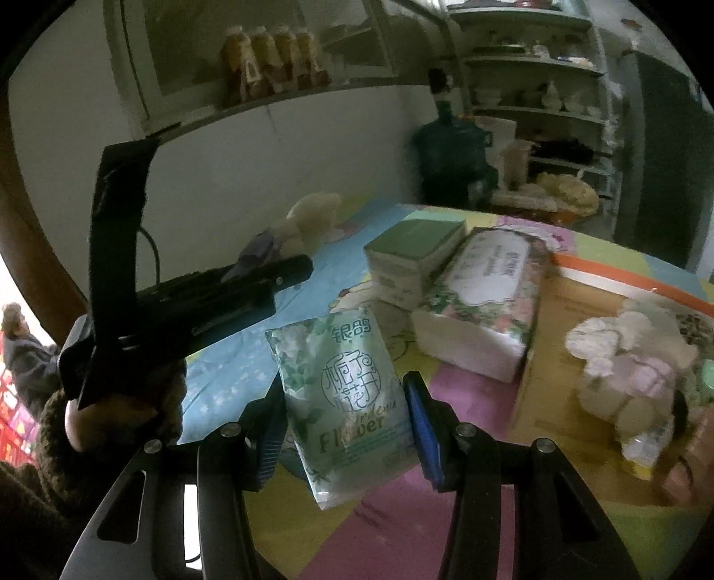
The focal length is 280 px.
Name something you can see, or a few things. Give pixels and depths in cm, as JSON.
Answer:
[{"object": "tissue pack", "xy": [343, 401], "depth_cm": 8.9}, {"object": "cardboard box", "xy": [575, 312], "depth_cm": 19.9}, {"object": "bench", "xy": [401, 536], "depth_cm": 12.1}]

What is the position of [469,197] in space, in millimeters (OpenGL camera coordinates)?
(415, 375, -852)

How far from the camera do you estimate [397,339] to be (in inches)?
9.64

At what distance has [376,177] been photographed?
2.429 ft

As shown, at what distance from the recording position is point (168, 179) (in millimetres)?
316

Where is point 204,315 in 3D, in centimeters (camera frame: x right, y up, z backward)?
(-6.7, -0.5, -11.2)

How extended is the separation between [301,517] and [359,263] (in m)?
0.30

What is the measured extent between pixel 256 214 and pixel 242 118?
189mm

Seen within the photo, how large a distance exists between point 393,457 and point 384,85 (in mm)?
970

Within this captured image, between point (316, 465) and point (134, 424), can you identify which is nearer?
point (316, 465)

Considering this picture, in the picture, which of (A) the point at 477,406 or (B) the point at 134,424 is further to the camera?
(A) the point at 477,406

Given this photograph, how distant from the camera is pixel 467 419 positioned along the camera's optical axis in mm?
170

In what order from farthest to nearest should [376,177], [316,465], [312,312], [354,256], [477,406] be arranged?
[376,177], [354,256], [312,312], [477,406], [316,465]

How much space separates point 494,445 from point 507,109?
6.585 ft

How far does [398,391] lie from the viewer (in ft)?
0.31

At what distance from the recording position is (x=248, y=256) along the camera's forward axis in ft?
0.57

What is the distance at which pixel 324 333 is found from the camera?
100 mm

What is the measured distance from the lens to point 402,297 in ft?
0.85
